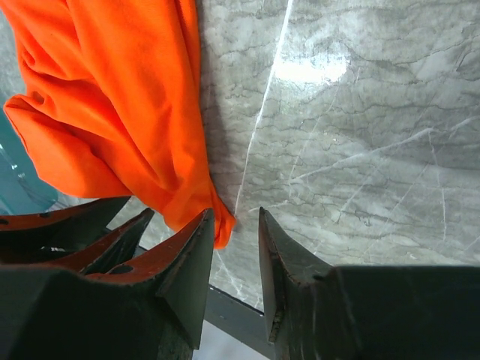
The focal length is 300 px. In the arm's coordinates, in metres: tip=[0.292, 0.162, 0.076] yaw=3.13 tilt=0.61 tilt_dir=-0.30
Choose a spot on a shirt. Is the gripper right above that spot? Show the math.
Shirt: pixel (221, 229)
Spot straight below the gripper: (293, 154)
Error right in the image ~ -0.052 m
Error up in the image ~ -0.093 m
Image right, in the arm's axes = (cos(yaw), sin(yaw)) = (cos(3.13), sin(3.13)) = (-1.000, 0.012)
Image up, in the arm's axes = (-sin(yaw), cos(yaw)) = (-0.012, -1.000)
Move = error right * image right + error up * image up = -0.052 * (-1.000, 0.012) + (-0.093) * (-0.012, -1.000) = (0.053, 0.092) m
New position = tip + move = (0.292, 0.162) + (0.053, 0.092) = (0.345, 0.254) m
Length of the move = sqrt(0.053**2 + 0.092**2) = 0.106 m
Lined up (within 0.02 m)? 0.106 >= 0.02, so no
